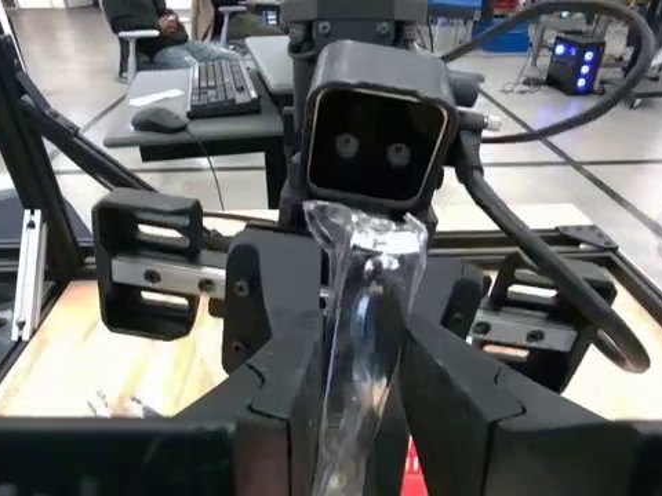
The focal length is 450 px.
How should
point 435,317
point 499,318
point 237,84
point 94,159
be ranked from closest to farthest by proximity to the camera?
point 435,317, point 499,318, point 94,159, point 237,84

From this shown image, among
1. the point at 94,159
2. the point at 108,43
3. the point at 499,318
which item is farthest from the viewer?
the point at 108,43

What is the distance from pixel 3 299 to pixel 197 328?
103.3 centimetres

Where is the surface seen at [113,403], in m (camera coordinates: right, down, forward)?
(-0.211, 0.151, 0.424)

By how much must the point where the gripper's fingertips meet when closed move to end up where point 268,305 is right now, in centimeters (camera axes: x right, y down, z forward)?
(-2.6, -0.2, 2.2)

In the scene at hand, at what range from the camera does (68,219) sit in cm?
55.1

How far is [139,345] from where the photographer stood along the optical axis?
48.9 centimetres

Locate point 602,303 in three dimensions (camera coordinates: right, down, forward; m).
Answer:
(0.092, 0.019, 0.153)

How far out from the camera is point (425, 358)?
0.084 meters

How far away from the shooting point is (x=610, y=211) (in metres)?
2.632

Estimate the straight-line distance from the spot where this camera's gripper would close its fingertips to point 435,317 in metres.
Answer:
0.039

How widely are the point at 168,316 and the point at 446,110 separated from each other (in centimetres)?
12.9

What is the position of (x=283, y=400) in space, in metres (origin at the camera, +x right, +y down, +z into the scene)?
(-0.007, 0.022, 0.063)

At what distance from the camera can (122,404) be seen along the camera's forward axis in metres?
0.423

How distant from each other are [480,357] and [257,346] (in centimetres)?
9.1

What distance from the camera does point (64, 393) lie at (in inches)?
17.03

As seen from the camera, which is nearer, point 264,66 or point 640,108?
point 264,66

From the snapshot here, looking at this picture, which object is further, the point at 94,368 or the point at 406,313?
the point at 94,368

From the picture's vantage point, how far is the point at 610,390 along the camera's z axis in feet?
1.465

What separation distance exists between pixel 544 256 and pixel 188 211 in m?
0.124

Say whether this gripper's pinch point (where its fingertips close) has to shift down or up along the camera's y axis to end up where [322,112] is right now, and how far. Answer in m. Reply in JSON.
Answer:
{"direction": "up", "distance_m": 0.064}

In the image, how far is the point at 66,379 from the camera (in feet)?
1.467

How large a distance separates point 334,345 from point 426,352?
0.022 meters

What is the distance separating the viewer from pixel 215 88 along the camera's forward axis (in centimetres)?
107.1

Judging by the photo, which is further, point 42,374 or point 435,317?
point 42,374

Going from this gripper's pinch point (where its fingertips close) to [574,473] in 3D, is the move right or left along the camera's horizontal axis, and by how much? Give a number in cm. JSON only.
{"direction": "right", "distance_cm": 1.7}

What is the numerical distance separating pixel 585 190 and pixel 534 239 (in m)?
3.135
